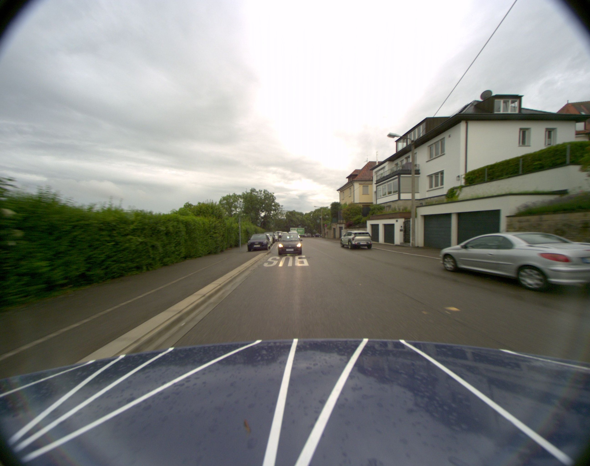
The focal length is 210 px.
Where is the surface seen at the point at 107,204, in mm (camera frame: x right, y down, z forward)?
(-6671, -1071, 7319)

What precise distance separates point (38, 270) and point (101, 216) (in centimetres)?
250

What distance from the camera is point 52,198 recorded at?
194 inches

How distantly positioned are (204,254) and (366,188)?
126ft

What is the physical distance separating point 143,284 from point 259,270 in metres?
4.24

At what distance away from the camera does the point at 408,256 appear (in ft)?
41.8

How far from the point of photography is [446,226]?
13458 mm

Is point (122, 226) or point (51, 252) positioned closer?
point (51, 252)

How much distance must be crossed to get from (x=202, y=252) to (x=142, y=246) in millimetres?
5360

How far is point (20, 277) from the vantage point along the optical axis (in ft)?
13.7

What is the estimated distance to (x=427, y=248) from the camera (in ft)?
50.3

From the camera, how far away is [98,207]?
6839mm

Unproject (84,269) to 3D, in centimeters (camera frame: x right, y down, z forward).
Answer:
(-575, 94, 562)

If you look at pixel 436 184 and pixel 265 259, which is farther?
pixel 436 184

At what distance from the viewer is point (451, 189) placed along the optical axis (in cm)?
1957

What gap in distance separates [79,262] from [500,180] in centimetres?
2027

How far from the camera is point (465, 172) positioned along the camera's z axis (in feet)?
60.5

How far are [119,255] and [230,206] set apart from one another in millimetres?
60800

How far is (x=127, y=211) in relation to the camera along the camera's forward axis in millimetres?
7036

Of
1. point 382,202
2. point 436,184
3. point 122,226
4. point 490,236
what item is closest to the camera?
point 122,226

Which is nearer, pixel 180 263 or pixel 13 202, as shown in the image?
pixel 13 202

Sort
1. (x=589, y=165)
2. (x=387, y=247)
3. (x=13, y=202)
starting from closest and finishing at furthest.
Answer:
(x=13, y=202)
(x=589, y=165)
(x=387, y=247)

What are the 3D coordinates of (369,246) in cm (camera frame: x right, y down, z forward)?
(594, 95, 1688)
